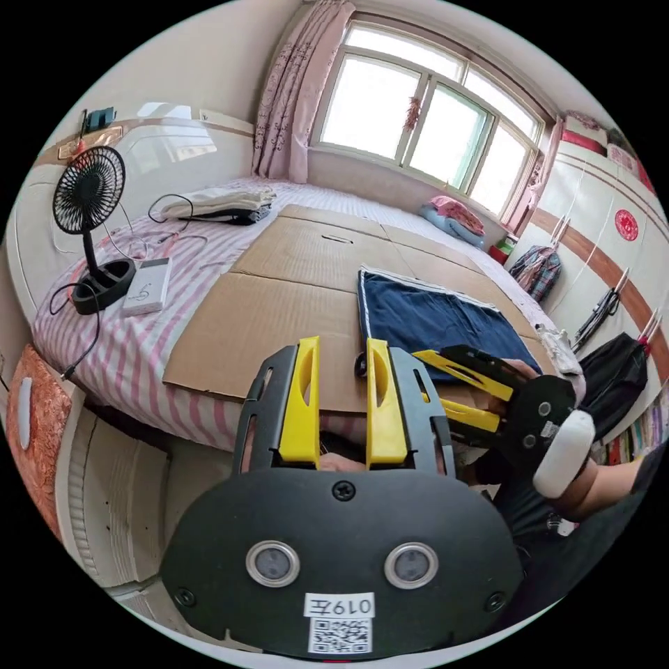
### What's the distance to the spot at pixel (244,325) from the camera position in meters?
approx. 0.4 meters

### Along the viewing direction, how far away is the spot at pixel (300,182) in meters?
approx. 2.2 meters

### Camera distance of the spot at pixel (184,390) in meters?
approx. 0.3 meters

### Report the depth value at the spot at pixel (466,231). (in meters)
approx. 2.2 meters

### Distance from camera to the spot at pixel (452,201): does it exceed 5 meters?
no

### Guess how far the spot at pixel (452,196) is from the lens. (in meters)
approx. 2.5 meters

